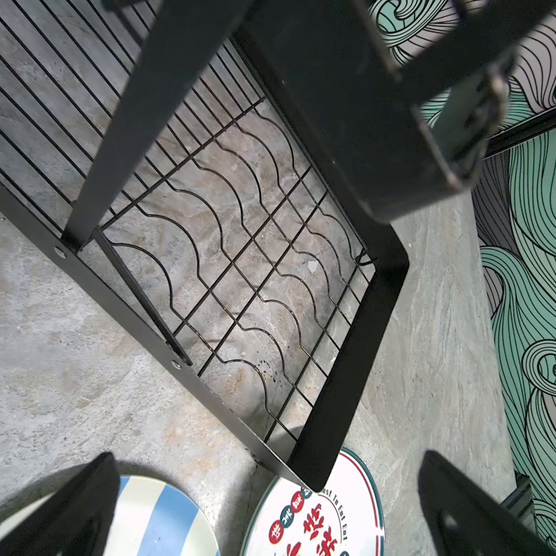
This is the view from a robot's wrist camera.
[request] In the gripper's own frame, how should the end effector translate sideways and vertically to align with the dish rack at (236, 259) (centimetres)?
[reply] To line the gripper up with the dish rack at (236, 259) in its own frame, it should move 3.1 cm to the left and 2.7 cm down.
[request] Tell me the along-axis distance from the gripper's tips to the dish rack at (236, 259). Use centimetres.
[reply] I'd say 20.9 cm.
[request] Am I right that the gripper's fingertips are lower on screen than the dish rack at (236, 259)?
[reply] Yes.
